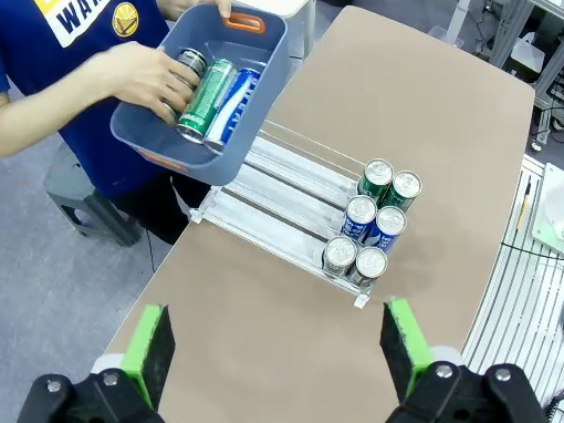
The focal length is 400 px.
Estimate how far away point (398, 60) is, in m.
0.963
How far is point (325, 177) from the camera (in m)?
0.823
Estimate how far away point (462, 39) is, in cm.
223.7
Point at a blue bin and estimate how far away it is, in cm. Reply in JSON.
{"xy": [250, 39], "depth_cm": 65.6}
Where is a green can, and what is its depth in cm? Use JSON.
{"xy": [196, 119], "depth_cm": 56.6}
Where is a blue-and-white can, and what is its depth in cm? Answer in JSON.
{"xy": [226, 121], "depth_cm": 58.0}
